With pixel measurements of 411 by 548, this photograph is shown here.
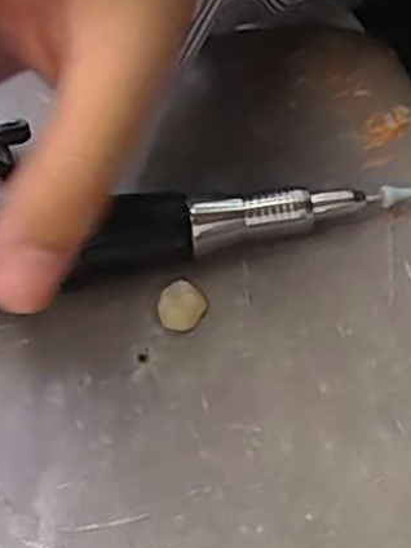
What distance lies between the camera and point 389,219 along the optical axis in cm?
22.8

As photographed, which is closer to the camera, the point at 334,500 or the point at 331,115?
the point at 334,500

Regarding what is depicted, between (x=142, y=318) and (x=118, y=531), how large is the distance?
0.057 metres

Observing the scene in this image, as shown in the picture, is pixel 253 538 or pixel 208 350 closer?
pixel 253 538

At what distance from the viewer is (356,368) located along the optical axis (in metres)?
0.199

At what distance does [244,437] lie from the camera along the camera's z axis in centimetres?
19.0

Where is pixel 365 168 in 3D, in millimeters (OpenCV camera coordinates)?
(51, -34, 240)

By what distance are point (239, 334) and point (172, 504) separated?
1.92 inches

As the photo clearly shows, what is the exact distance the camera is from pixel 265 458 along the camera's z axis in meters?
0.187

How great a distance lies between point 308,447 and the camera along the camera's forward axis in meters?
0.187

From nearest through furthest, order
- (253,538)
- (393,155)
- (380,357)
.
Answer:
(253,538), (380,357), (393,155)

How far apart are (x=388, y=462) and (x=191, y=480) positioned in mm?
47

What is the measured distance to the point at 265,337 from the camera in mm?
205

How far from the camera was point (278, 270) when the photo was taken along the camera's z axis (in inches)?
8.64

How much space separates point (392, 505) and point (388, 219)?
0.284 feet

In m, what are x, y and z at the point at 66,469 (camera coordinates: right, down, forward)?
(-0.034, 0.048, 0.188)

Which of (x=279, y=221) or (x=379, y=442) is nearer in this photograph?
(x=379, y=442)

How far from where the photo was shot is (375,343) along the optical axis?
20.3 centimetres

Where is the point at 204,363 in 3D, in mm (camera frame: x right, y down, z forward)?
(0, 24, 203)

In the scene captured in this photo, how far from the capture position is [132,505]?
182 millimetres

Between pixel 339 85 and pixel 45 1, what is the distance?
148mm

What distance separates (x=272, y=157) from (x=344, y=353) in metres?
0.075

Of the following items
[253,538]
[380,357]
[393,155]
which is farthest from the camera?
[393,155]
